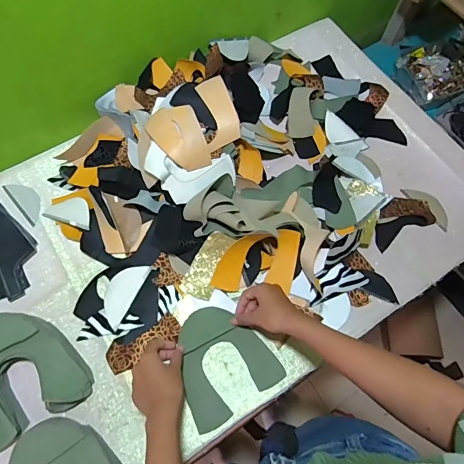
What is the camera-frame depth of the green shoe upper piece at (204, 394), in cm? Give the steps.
Opposite edges: (196, 427), (281, 363)
Physical span across the view ≈ 16.9 cm
Span in pixels = √((281 − 196)² + (427 − 363)²) = 106 px
Focal length ≈ 390 px
Depth = focal length × physical span ÷ span in pixels = 390 × 16.9 ÷ 106 = 62.2 cm
